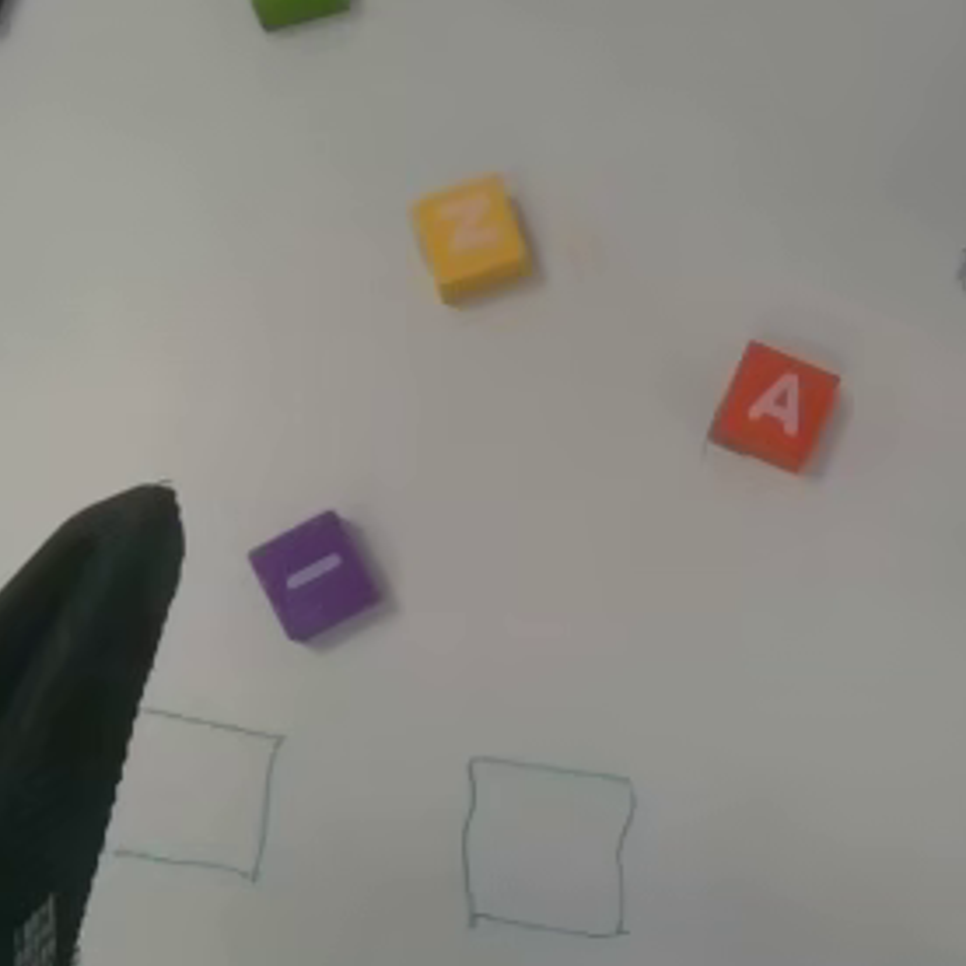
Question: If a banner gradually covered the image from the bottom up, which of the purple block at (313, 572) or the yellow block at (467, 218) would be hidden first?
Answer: the purple block

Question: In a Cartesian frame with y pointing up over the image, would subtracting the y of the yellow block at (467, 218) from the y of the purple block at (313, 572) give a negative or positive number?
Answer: negative

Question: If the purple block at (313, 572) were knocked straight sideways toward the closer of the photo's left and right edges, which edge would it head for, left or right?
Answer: left

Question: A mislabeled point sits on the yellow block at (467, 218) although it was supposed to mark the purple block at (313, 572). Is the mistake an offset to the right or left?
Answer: right

